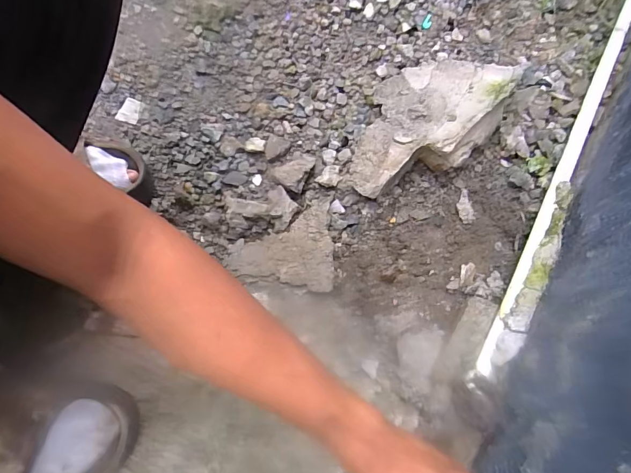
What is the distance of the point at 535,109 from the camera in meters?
0.611

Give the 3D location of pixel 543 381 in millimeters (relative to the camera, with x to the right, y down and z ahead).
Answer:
(221, 141, 384)

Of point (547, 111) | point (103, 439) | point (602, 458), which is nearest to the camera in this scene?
point (602, 458)

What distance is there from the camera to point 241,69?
65.6 cm

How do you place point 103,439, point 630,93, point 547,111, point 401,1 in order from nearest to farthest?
point 103,439 → point 630,93 → point 547,111 → point 401,1

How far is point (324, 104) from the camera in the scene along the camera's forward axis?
0.633 metres

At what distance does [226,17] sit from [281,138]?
251 millimetres

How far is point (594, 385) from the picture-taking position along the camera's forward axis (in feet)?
1.043

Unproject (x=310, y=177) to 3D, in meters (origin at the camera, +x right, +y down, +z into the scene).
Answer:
(-0.008, -0.088, 0.588)

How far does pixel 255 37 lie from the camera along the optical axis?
2.198 ft

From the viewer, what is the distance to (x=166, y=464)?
16.70 inches

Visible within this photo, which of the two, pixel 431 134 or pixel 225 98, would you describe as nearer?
pixel 431 134

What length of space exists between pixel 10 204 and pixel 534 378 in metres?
0.455

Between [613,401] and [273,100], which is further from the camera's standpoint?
[273,100]

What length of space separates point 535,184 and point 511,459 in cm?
37.8

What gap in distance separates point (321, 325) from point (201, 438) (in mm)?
187

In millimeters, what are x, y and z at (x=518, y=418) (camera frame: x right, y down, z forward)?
(200, 179, 388)

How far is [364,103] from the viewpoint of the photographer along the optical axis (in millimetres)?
625

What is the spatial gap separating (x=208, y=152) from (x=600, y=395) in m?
0.548

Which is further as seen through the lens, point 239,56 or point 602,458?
point 239,56

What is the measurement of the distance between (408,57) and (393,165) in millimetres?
245

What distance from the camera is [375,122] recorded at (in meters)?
0.594

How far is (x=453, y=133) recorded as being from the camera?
21.40 inches
